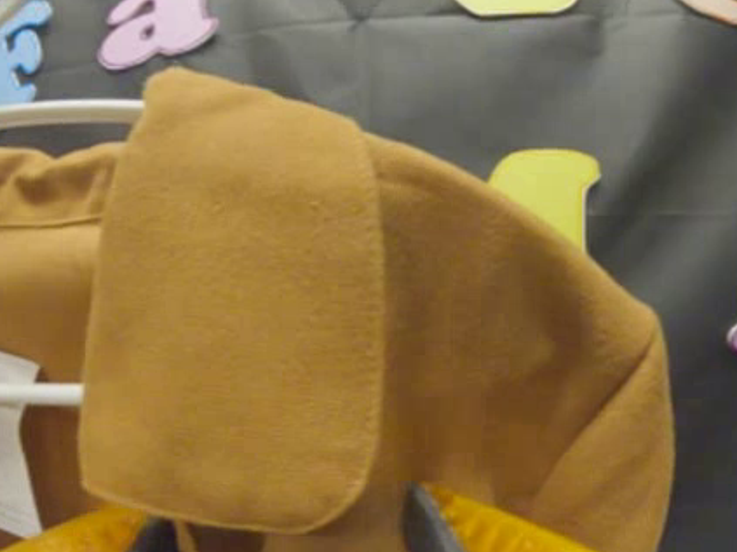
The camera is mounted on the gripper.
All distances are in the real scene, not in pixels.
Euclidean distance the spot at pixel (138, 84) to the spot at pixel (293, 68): 26 centimeters.
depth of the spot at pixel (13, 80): 78 centimeters.
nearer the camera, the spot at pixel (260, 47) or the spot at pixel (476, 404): The spot at pixel (476, 404).
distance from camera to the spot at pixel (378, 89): 67 centimeters.
